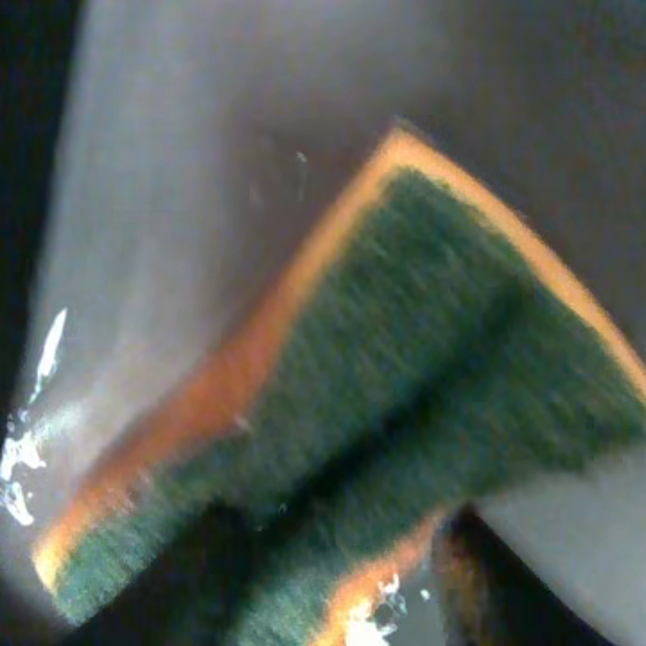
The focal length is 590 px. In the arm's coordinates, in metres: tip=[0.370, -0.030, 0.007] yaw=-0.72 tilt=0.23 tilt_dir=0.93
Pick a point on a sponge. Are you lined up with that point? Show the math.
Sponge: pixel (429, 375)
Spot straight below the gripper: (337, 492)
Offset right in the picture ≈ 0.016 m
Offset up in the picture ≈ 0.023 m
Picture right, in the arm's axes = (cos(yaw), sin(yaw)) = (cos(-0.72), sin(-0.72)) = (0.752, -0.659)
Picture up, in the arm's axes = (-sin(yaw), cos(yaw)) = (0.659, 0.752)
Move = offset right × picture right + offset up × picture up = 0.016 × (0.752, -0.659) + 0.023 × (0.659, 0.752) = (0.027, 0.007) m
New position = tip + move = (0.370, -0.030) + (0.027, 0.007) = (0.397, -0.023) m
Length of the move = √(0.027² + 0.007²) = 0.028 m
Lined up (within 0.02 m)? 0.028 ≥ 0.02, so no
